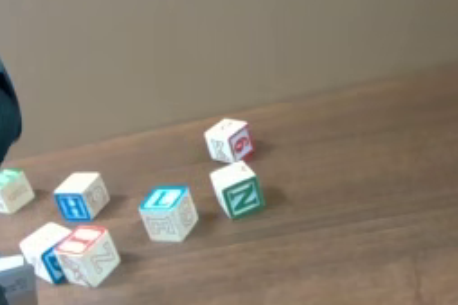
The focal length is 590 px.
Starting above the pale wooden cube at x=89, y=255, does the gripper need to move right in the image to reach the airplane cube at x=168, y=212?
yes
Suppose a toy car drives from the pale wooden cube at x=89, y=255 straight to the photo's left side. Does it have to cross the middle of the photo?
no
